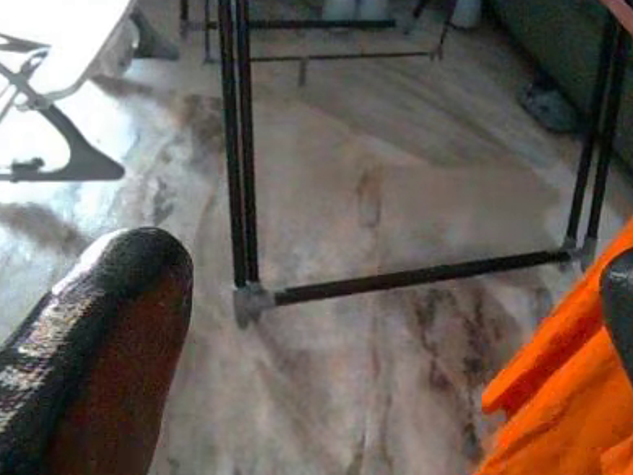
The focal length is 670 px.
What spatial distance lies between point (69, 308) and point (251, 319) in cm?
89.8

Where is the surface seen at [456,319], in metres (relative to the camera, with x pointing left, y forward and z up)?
(-0.221, 1.033, -0.129)

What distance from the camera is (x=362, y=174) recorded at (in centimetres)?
124.3

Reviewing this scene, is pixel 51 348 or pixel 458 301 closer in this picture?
pixel 51 348

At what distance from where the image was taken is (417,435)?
0.886 metres

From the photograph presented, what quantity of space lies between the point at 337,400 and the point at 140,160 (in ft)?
1.859

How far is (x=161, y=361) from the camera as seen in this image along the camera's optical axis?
0.095 metres

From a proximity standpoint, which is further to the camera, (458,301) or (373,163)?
(373,163)

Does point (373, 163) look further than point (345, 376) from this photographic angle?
Yes

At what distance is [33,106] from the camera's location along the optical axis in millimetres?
1012

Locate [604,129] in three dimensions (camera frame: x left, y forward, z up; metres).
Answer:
(-0.451, 1.010, 0.170)

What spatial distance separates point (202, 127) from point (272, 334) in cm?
48.8

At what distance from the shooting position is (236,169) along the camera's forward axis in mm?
865

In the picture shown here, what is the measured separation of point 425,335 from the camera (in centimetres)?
100.2

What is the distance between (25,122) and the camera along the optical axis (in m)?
1.152

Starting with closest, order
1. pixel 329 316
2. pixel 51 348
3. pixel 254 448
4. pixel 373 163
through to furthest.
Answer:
1. pixel 51 348
2. pixel 254 448
3. pixel 329 316
4. pixel 373 163

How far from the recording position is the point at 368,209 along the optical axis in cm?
118.0

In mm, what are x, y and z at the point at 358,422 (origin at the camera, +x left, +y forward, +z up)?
(-57, 889, -248)

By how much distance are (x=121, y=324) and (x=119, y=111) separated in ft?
4.152

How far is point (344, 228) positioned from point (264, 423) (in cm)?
39.1

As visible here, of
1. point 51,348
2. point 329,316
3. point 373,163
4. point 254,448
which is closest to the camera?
point 51,348

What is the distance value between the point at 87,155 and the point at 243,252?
12.67 inches

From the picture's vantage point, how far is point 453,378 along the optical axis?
37.71 inches
